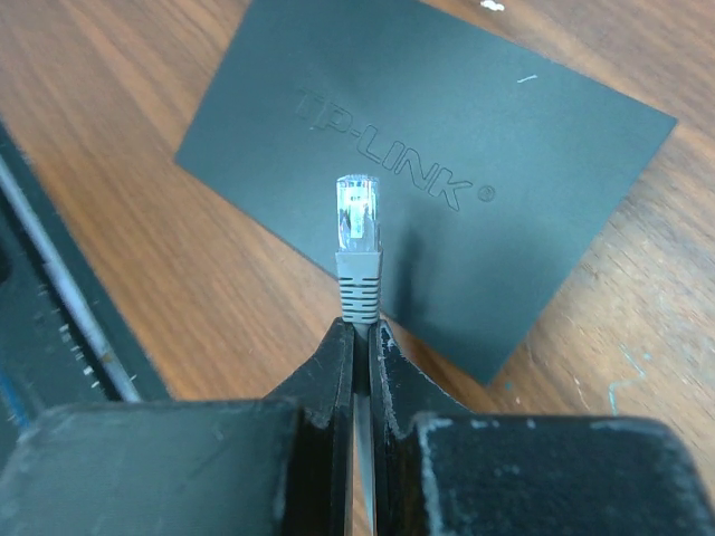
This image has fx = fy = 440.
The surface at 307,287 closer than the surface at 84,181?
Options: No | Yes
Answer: Yes
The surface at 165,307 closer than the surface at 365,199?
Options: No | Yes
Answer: No
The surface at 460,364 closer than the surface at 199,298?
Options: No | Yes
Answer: Yes
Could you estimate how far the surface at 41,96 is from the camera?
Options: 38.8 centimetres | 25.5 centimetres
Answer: 25.5 centimetres
